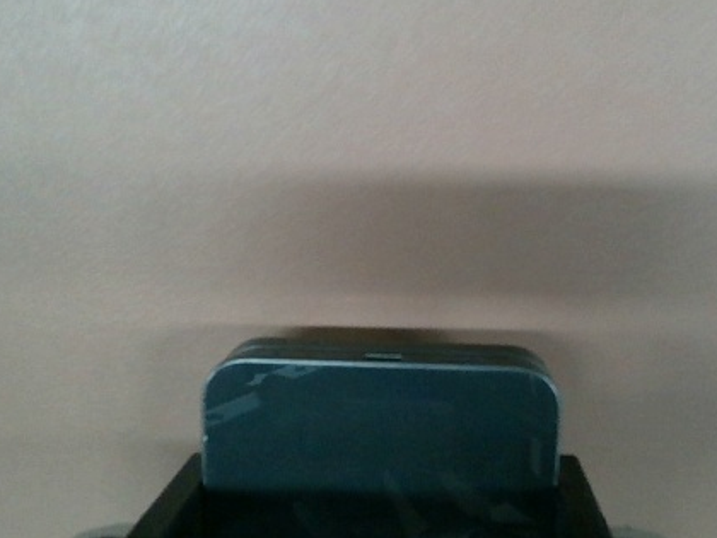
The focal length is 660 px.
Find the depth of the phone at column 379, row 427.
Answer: 134 mm
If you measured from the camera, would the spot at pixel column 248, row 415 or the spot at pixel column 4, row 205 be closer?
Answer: The spot at pixel column 248, row 415
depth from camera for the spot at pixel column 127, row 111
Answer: 154 mm
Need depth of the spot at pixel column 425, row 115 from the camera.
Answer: 150 mm
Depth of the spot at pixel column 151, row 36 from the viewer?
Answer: 150 mm
